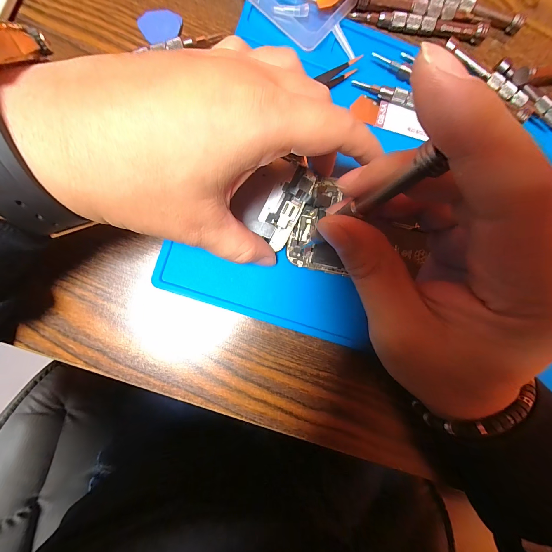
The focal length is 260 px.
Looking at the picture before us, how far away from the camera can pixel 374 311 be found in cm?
12.3

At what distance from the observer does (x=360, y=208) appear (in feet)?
0.37

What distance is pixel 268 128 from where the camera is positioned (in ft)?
0.34

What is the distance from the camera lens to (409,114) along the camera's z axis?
0.20 metres

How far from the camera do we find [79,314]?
7.00 inches

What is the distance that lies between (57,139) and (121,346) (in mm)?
134

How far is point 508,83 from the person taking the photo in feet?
0.64

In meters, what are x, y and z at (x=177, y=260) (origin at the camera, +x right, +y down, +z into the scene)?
(-0.068, -0.010, 0.181)

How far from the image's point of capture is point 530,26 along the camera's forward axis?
0.21m

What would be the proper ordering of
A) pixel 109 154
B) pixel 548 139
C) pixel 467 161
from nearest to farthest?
pixel 467 161, pixel 109 154, pixel 548 139

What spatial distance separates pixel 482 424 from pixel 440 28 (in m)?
0.27

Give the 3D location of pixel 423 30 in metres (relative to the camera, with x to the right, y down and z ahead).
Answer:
(0.111, -0.184, 0.197)

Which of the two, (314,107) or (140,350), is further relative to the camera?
(140,350)

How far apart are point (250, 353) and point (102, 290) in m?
0.11

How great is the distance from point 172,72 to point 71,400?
1.544ft

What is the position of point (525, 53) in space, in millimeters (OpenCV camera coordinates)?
(202, -180, 211)

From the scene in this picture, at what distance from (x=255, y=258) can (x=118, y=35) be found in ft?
0.61

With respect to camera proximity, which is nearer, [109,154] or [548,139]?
[109,154]

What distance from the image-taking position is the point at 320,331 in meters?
0.19

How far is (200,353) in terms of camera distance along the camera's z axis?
0.18 m

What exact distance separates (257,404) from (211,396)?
1.28 inches

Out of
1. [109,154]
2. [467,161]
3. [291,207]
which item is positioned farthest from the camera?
[291,207]
